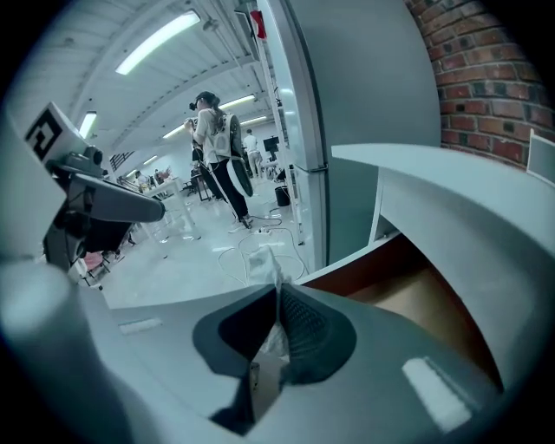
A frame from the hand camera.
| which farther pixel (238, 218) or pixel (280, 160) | pixel (238, 218) |
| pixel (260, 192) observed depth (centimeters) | 281.5 |
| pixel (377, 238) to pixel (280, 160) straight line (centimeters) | 115.9 |
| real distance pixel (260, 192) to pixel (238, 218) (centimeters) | 149.2 |
